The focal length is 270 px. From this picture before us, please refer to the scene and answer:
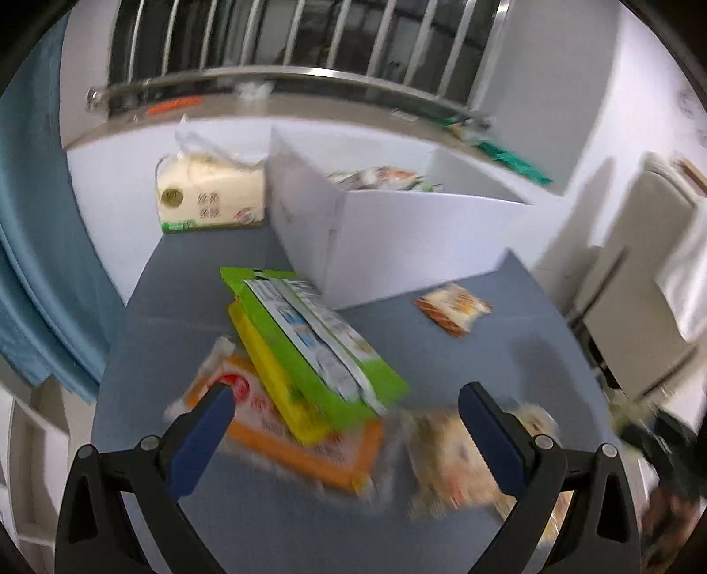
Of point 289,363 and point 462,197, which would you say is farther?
point 462,197

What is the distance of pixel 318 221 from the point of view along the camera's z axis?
202 millimetres

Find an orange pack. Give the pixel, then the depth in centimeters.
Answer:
(283, 437), 15.1 centimeters

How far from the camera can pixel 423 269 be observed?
0.268m

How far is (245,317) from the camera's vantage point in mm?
192

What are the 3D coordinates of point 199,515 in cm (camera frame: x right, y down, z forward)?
(-9.2, 13.0, 11.1)

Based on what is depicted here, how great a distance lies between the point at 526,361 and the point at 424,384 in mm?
147

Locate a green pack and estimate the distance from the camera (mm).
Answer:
(309, 336), 169 mm

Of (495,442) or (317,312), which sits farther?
(317,312)

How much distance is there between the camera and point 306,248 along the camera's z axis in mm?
239

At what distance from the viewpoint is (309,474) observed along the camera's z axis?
0.141 m

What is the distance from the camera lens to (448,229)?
236mm

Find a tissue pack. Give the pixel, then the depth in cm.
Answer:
(208, 199), 26.4 cm

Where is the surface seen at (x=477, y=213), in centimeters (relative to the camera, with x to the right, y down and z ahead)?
(12.8, -9.3, 23.9)

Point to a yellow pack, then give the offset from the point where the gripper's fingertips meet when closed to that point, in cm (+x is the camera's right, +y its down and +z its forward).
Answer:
[274, 380], offset (-4.7, 1.2, 3.4)

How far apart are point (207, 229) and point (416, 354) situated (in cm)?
27.8

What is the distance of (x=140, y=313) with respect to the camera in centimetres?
19.7

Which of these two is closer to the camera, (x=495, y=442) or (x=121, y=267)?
(x=495, y=442)

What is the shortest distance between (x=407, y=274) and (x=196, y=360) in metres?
0.205

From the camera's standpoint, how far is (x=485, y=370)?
24.0 centimetres

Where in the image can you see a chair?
(640, 274)

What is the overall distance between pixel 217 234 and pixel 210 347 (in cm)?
16.0

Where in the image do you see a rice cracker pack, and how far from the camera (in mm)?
(450,459), 157 mm
